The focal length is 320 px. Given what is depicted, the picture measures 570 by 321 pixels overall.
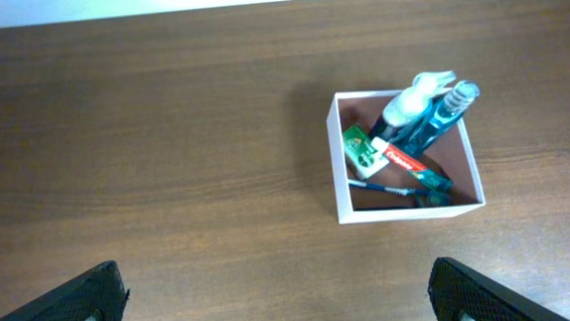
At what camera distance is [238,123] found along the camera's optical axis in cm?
59.2

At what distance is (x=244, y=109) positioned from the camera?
0.602 meters

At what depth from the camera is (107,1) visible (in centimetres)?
64.0

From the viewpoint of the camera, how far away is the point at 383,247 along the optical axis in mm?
520

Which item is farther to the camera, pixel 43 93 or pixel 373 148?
pixel 43 93

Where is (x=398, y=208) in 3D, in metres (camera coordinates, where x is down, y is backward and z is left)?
(0.079, -0.534, -0.188)

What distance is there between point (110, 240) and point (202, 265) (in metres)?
0.156

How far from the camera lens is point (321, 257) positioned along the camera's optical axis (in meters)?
0.513

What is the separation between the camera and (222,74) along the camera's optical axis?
24.75 inches

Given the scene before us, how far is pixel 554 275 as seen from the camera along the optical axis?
50.9 centimetres

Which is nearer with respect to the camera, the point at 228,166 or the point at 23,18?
the point at 228,166

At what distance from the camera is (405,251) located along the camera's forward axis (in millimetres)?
518

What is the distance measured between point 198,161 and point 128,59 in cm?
27.0

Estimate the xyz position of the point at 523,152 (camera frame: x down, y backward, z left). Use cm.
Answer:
(-1.4, -58.0, -43.1)

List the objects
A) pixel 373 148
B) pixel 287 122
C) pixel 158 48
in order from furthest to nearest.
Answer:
pixel 158 48
pixel 287 122
pixel 373 148

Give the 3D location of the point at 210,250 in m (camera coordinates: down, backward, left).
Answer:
(0.145, -0.514, 0.120)

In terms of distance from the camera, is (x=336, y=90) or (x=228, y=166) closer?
(x=228, y=166)

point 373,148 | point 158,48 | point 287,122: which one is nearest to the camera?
point 373,148

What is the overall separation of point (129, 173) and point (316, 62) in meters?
0.406

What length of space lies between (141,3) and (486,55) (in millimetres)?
711

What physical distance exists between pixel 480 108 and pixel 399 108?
0.243 metres

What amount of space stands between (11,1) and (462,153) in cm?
86.2

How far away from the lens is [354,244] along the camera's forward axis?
521 mm
